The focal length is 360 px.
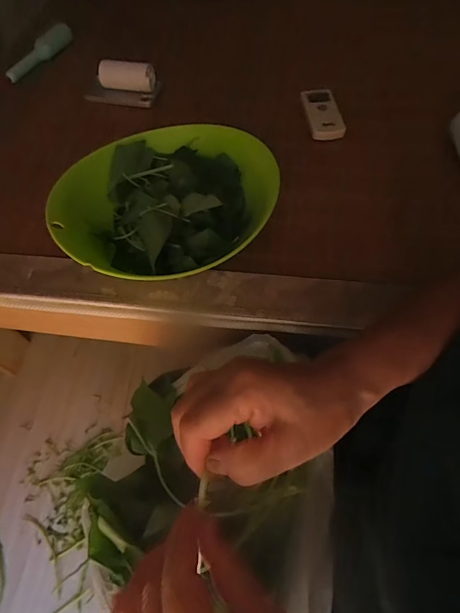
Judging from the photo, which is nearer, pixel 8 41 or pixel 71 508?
pixel 71 508

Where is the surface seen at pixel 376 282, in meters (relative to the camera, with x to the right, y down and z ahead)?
(0.193, -0.032, 0.491)

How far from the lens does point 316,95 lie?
0.70 m

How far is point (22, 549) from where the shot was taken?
75.5 centimetres

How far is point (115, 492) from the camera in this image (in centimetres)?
35.9

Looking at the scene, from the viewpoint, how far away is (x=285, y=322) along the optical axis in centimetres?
47.6

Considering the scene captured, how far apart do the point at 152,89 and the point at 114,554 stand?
0.76 m

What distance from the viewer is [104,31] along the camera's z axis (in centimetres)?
79.9

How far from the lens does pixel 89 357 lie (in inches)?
36.77

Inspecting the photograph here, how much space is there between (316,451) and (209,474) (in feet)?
0.21

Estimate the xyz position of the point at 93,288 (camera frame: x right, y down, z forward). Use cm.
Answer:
(-18.8, -2.4, 49.4)

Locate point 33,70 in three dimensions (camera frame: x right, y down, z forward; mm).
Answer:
(-423, -509, 759)

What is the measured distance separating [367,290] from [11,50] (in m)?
1.76

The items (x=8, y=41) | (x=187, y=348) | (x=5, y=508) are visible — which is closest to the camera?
(x=187, y=348)

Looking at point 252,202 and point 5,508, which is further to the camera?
point 5,508

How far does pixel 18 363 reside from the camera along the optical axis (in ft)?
3.03

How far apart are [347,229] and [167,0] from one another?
0.51 meters

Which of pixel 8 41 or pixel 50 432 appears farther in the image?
pixel 8 41

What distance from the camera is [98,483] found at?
362mm

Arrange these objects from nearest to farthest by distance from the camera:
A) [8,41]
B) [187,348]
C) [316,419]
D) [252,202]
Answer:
[316,419], [252,202], [187,348], [8,41]

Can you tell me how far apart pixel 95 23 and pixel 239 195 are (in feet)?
2.28

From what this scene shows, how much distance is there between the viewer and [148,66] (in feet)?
2.25

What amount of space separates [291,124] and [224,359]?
0.45 meters
